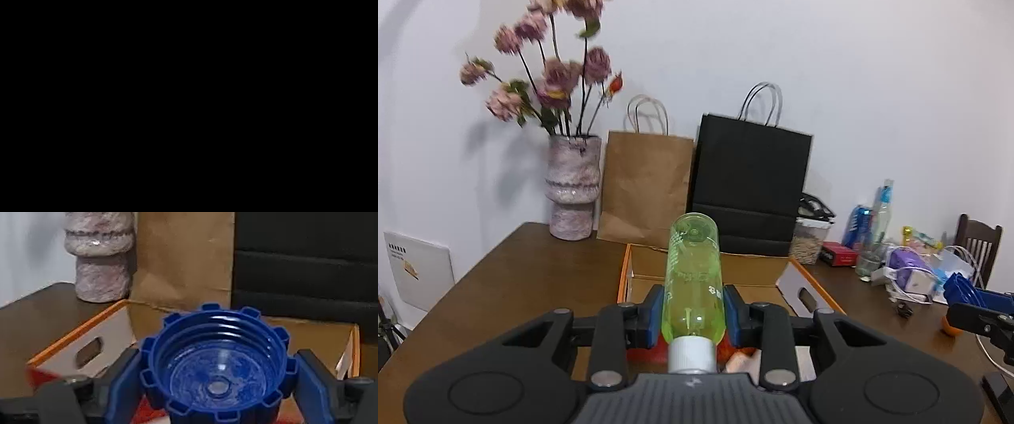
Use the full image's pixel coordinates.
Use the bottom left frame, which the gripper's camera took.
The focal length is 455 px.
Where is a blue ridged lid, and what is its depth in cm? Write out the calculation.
Pixel: (216, 370)
Opposite edges: (144, 393), (290, 355)
Size in the image = sqrt((290 - 144)**2 + (393 - 355)**2) = 151 px
True size ~ 4.3 cm
Depth = focal length * true size / size in the image = 455 * 4.3 / 151 = 13.0 cm
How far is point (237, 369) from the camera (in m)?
0.14
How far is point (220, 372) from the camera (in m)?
0.14
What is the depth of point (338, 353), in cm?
56.6
